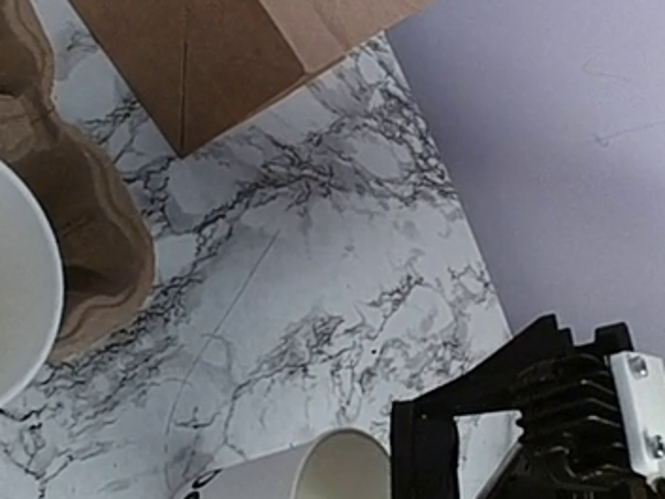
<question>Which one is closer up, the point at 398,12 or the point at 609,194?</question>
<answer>the point at 398,12</answer>
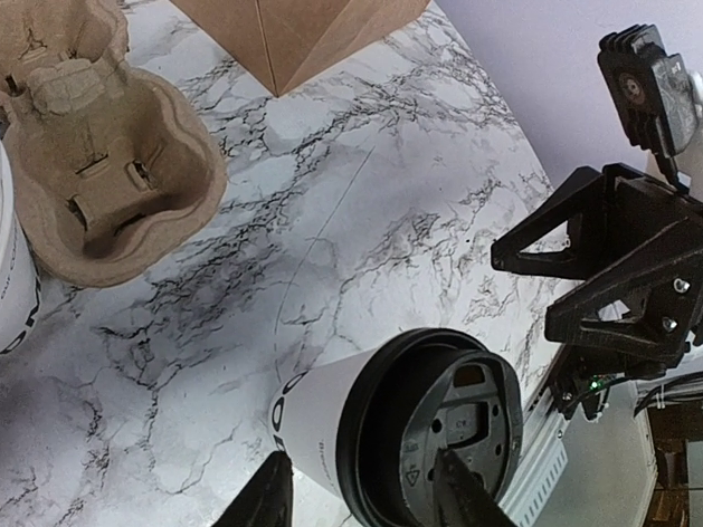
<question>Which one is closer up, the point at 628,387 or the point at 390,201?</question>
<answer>the point at 390,201</answer>
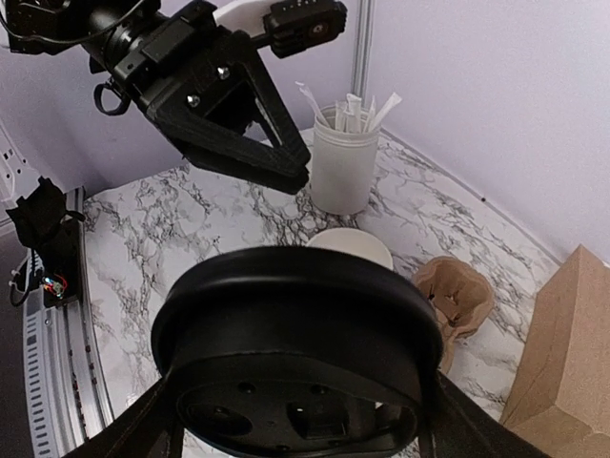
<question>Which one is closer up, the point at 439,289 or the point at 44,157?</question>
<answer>the point at 439,289</answer>
